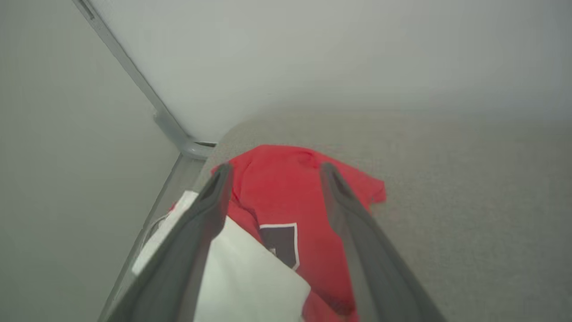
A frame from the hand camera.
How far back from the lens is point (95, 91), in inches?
Looks like 18 in.
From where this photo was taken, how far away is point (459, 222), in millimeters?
Roughly 201 mm.
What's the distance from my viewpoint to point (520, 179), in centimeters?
Point (520, 179) sits about 22 cm away.
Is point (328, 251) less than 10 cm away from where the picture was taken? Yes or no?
no
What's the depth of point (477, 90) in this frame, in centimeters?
38 cm.
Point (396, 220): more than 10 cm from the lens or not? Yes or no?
yes
